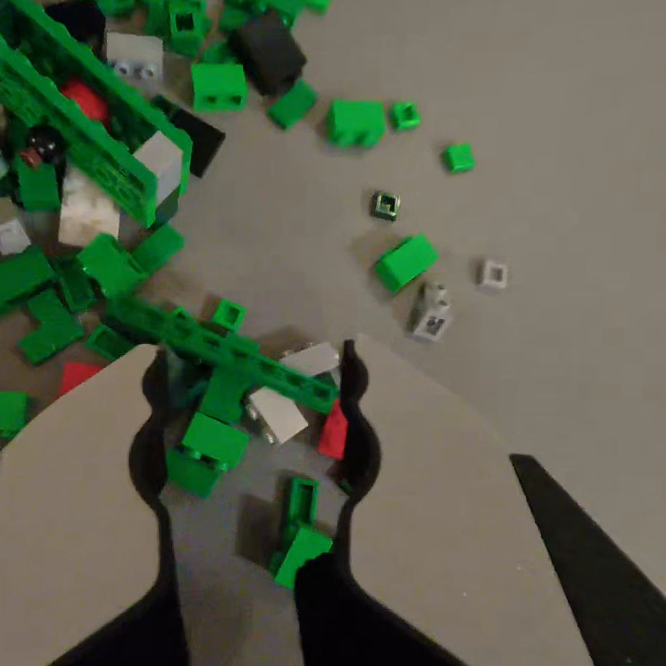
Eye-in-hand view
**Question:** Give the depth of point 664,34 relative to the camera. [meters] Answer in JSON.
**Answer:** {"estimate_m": 0.254}

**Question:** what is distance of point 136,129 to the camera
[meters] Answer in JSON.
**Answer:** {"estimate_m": 0.152}

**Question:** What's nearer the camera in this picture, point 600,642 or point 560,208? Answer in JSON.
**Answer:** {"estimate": "point 600,642"}

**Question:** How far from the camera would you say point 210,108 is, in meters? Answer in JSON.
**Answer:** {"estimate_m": 0.187}

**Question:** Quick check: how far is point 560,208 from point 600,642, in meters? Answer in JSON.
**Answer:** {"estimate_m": 0.175}

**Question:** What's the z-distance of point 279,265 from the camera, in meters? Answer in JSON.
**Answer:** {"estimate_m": 0.181}

